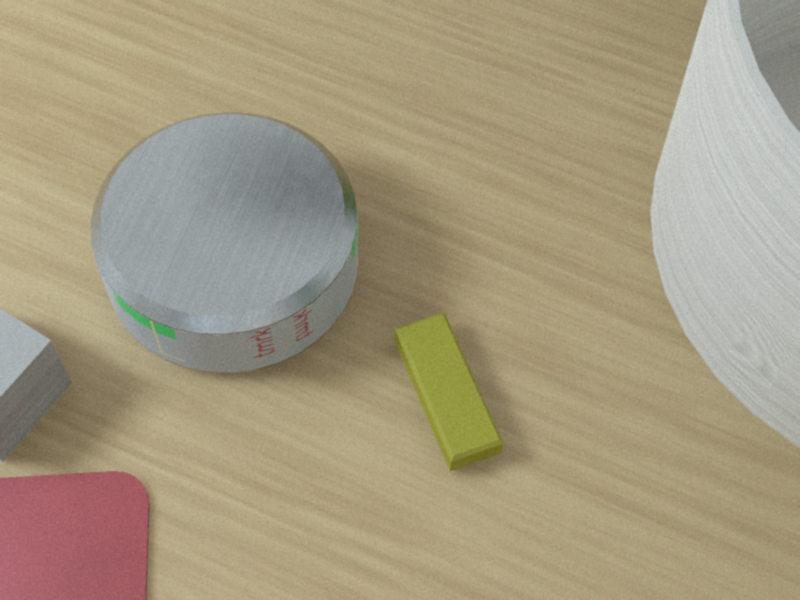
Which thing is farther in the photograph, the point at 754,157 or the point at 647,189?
the point at 647,189

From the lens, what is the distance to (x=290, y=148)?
0.395 meters

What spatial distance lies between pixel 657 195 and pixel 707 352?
0.059m

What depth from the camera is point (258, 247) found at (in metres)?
0.375

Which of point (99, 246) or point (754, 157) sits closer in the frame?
point (754, 157)

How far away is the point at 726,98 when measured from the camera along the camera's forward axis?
0.329m

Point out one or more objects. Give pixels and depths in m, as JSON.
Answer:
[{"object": "block", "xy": [448, 392], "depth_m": 0.379}]

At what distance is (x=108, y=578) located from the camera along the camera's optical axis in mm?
356

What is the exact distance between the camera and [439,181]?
43.2 centimetres

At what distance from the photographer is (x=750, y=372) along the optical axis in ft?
1.233

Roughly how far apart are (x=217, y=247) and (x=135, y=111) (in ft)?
0.319

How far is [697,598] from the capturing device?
1.176 ft

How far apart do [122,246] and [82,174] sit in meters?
0.068

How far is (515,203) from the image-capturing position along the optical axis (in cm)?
42.8

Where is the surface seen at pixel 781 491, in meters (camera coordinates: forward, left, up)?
(0.376, -0.119, -0.060)

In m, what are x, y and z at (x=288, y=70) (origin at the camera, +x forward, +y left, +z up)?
(0.456, 0.042, 0.087)

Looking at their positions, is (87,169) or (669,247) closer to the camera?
(669,247)

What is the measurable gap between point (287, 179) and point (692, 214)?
128mm
